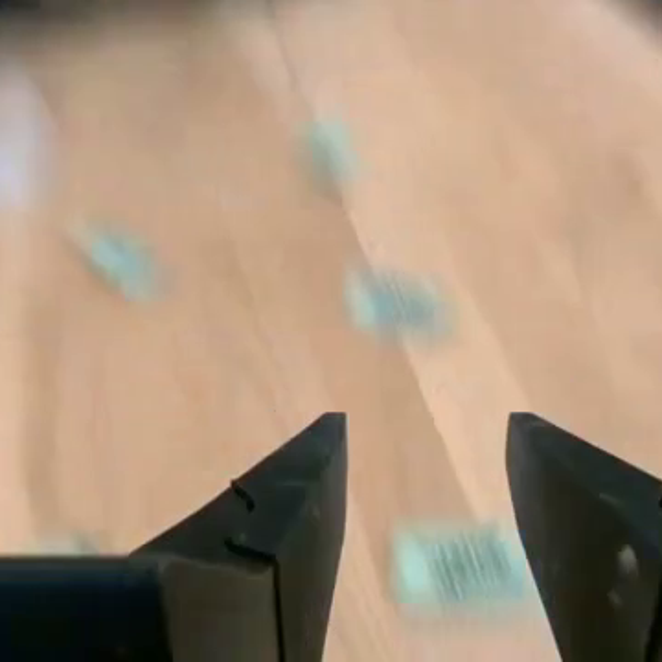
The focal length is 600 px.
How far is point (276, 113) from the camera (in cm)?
40.5
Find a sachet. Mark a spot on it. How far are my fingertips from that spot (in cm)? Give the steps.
Where the fingertips would meet: pixel (425, 436), depth: about 10.9 cm
Sachet: pixel (460, 563), depth: about 24.1 cm
Forward = object depth - fingertip depth = 24.1 - 10.9 = 13.2 cm
Right of the fingertips: about 2.7 cm
Down from the fingertips: about 7.4 cm
Straight-line distance = sqrt(forward^2 + right^2 + down^2) = sqrt(13.2^2 + 2.7^2 + 7.4^2) = 15.4 cm
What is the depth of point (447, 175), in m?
0.362
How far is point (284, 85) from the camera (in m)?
0.421
